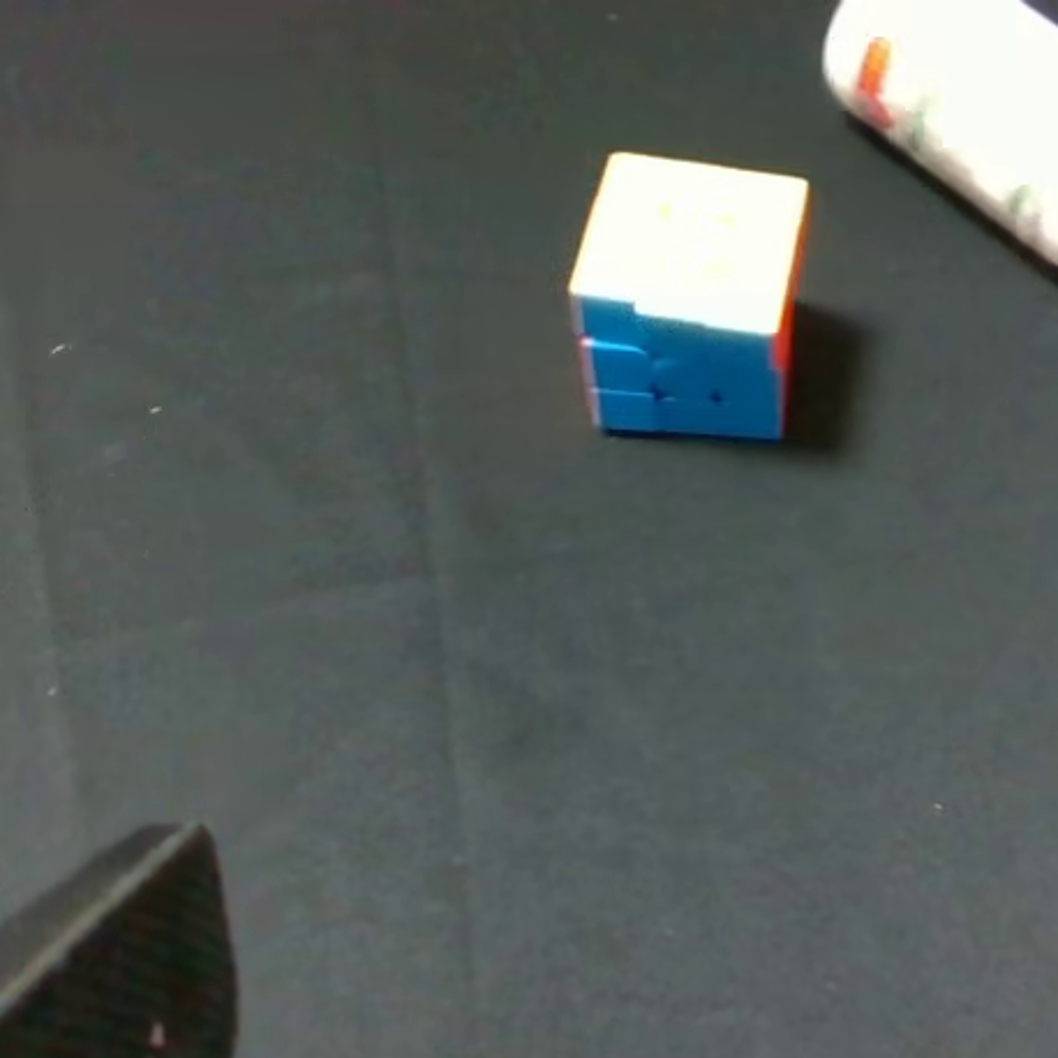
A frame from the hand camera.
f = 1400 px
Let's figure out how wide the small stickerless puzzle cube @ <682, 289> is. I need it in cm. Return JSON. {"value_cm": 6.1}
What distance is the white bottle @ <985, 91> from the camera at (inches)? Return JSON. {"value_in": 17.4}
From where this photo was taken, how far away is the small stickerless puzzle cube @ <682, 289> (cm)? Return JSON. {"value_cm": 38.0}
